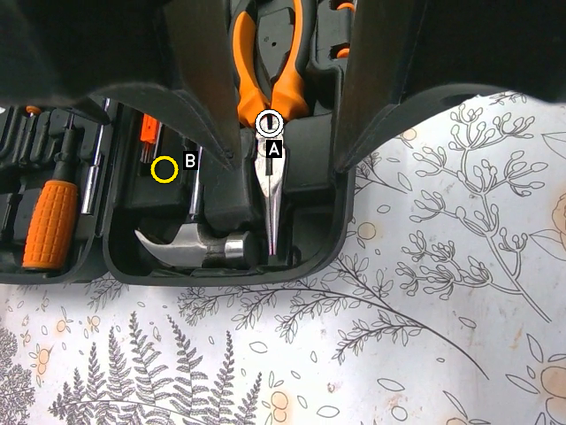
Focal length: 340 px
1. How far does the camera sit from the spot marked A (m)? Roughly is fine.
0.19 m
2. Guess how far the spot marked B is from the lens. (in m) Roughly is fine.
0.20 m
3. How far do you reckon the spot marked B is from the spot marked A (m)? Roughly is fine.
0.07 m
